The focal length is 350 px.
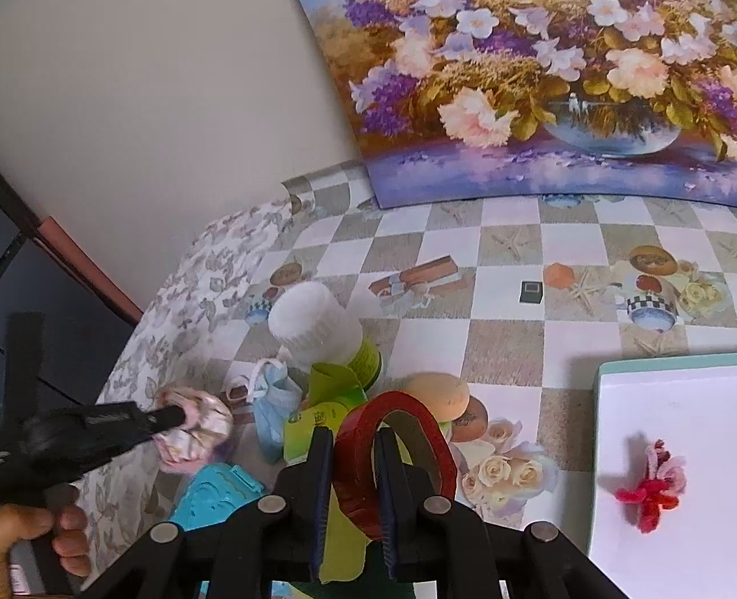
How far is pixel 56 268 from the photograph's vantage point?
98.3 centimetres

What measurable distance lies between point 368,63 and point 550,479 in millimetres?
439

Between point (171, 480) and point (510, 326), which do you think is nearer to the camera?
point (510, 326)

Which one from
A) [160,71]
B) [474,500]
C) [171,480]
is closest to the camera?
[474,500]

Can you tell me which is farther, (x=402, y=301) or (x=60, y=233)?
(x=60, y=233)

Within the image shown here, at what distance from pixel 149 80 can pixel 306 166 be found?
37.9 cm

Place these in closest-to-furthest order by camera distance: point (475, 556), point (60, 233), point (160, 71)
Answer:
point (475, 556), point (160, 71), point (60, 233)

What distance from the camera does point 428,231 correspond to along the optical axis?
0.396 meters

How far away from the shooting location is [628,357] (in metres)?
0.213

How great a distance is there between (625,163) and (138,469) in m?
0.685

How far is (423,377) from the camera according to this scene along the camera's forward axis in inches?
10.29

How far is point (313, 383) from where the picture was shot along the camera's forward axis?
0.802ft

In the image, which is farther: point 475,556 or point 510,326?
point 510,326

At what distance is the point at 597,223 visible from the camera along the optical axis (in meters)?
0.303

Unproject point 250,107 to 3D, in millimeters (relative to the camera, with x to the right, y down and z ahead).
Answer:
(-192, -334, 513)

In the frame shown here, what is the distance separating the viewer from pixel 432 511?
0.071 meters

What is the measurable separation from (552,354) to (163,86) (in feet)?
2.413

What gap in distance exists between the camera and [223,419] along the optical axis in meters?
0.281

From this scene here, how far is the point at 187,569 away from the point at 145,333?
2.042 ft

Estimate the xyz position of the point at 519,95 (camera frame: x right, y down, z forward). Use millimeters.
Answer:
(161, -222, 305)

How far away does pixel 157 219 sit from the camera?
0.826 metres

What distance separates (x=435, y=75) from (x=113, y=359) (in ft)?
5.074

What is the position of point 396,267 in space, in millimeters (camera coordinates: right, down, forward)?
(31, -35, 378)
